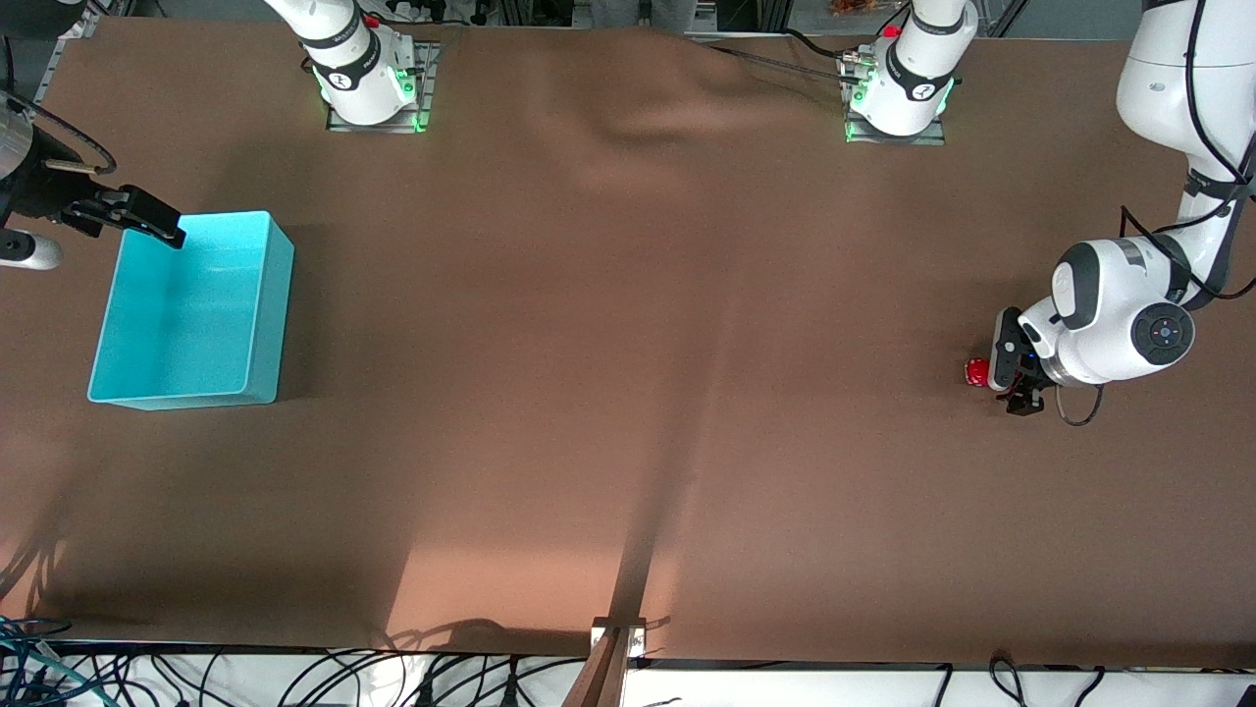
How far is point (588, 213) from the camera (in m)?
1.193
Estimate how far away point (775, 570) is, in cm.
99.4
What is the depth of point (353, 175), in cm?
121.8
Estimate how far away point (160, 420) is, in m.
1.067
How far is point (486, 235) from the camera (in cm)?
118.0
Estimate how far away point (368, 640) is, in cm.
96.4
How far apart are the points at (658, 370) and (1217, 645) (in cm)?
94.2
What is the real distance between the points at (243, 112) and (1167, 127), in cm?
147.3
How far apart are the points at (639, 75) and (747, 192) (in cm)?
33.2
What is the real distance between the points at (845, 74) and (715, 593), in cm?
100.8
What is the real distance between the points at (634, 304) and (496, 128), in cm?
46.3
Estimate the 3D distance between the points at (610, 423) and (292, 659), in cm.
59.5
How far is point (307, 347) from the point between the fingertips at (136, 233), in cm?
42.9
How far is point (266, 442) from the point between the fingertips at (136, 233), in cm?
45.7
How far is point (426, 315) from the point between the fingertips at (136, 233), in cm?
47.0
